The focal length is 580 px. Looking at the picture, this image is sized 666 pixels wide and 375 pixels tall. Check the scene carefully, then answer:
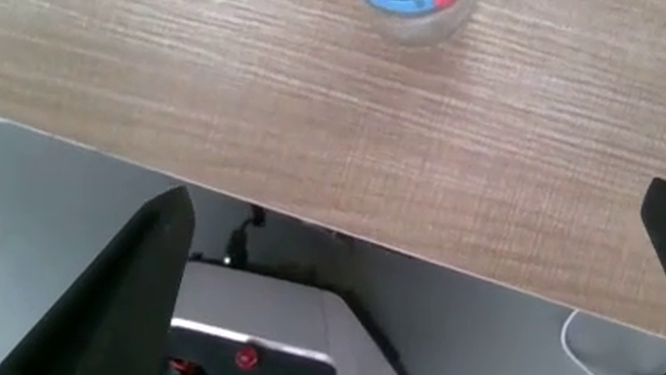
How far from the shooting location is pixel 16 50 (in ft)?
1.05

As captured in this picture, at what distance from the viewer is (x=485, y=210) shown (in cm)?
25.1

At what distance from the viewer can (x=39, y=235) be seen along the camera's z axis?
1124mm

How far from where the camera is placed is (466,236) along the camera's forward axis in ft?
0.82

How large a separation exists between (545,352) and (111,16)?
0.86 metres

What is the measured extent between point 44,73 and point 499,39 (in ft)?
0.76

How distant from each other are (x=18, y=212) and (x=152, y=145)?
0.99 m

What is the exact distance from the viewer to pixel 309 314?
33.39 inches

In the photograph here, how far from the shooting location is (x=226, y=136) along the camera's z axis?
28.5 cm

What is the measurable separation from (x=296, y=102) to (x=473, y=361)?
79.3 cm

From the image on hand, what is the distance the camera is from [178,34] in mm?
299

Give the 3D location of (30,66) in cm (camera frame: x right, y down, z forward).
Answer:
(-15.8, -6.3, 31.6)

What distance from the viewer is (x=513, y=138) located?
9.95 inches

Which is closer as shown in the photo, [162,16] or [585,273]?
[585,273]

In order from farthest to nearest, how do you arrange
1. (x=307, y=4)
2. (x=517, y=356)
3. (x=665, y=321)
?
(x=517, y=356)
(x=307, y=4)
(x=665, y=321)

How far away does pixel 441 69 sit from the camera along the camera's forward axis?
0.27 metres

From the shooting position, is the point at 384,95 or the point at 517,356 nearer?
the point at 384,95

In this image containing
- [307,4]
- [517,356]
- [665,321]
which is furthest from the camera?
[517,356]

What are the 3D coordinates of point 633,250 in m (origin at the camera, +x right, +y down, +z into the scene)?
(0.127, 0.027, 0.234)

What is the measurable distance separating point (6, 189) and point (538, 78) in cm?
115.6

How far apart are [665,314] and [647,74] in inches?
4.04

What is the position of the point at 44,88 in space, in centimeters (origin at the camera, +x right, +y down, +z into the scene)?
(-14.9, -5.1, 31.2)
